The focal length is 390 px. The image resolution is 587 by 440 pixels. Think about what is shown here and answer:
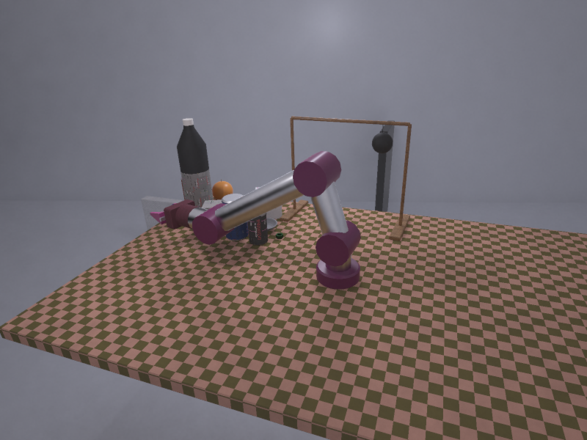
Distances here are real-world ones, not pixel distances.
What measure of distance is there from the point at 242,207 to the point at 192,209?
17.7cm

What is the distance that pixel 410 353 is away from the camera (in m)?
0.692

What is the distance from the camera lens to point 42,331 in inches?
30.59

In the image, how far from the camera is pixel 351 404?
59.9 centimetres

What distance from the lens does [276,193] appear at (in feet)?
2.786

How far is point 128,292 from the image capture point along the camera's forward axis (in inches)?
35.03

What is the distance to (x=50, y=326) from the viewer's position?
0.788 meters

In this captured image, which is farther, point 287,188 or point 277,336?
point 287,188

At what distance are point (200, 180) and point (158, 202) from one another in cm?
166.1

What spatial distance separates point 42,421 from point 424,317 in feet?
5.474

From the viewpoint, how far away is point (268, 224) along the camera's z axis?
118.4 centimetres

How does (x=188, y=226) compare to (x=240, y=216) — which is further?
(x=188, y=226)

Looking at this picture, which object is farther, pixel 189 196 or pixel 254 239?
pixel 189 196

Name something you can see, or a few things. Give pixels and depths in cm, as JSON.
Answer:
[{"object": "bottle", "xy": [194, 165], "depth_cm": 116.4}, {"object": "ball", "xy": [382, 143], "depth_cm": 103.3}]

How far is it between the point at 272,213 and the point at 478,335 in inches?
26.99

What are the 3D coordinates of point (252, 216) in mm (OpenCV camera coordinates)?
(-97, -8, 904)

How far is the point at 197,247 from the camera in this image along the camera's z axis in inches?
42.28

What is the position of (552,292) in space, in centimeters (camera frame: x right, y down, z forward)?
(56.2, 15.8, 83.8)
